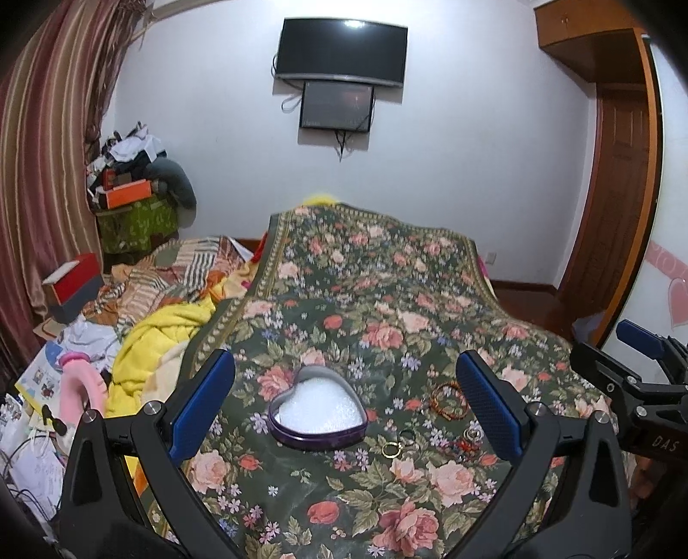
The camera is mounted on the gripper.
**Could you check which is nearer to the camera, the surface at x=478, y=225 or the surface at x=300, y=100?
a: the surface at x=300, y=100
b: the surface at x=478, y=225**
a

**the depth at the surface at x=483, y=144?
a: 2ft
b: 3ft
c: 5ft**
c

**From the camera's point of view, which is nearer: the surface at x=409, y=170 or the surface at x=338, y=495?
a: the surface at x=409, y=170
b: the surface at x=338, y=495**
b

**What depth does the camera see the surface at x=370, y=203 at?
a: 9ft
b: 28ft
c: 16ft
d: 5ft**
d

